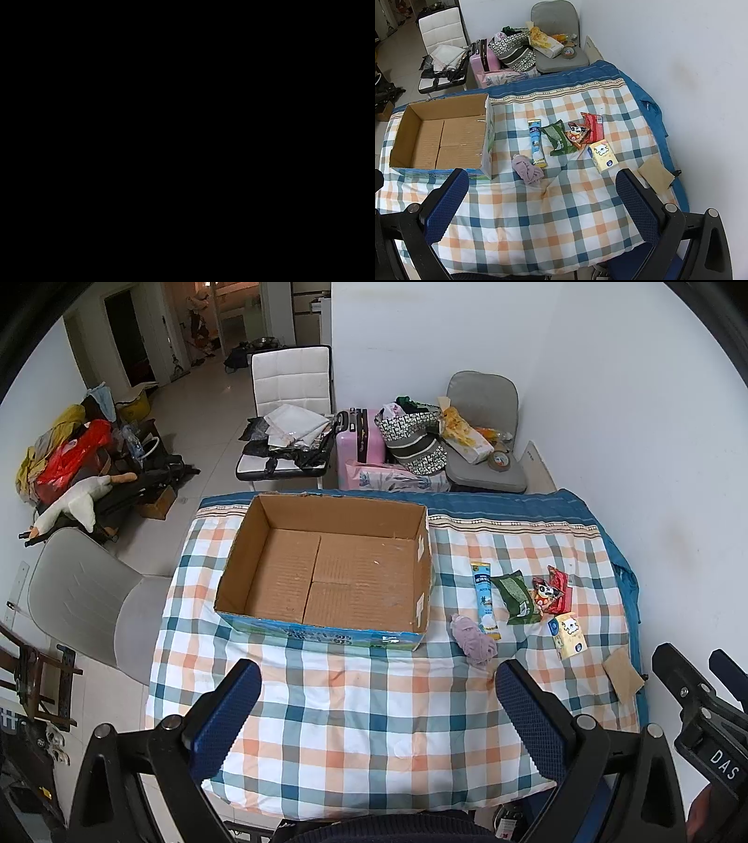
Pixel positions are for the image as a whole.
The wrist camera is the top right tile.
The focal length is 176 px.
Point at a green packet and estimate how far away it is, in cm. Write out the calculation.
Position in the image: (558, 138)
Opposite edges: (551, 123), (564, 154)
Size in pixels = √((564 - 551)² + (154 - 123)²) = 34 px
Actual size ≈ 10.7 cm
Depth = focal length · actual size / size in pixels = 176 · 10.7 / 34 = 55.4 cm
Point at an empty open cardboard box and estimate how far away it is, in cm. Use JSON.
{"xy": [444, 136], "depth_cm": 56.6}
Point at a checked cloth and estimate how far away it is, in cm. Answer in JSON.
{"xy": [543, 205], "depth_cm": 45.6}
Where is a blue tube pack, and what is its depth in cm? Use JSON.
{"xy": [536, 144], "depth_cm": 54.3}
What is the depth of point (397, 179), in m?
0.449
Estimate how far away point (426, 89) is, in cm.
114.1
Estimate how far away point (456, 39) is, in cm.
126.1
